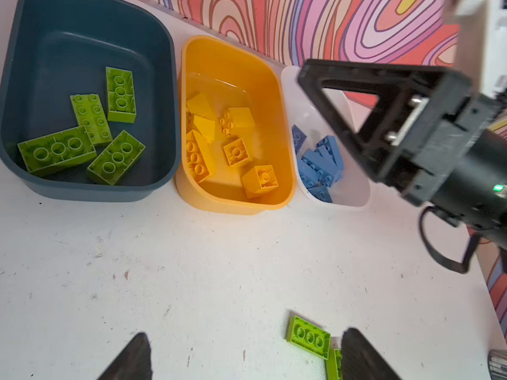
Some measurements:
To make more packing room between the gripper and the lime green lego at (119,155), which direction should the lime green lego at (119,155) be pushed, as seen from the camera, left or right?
Left
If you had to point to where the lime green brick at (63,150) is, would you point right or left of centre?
Left
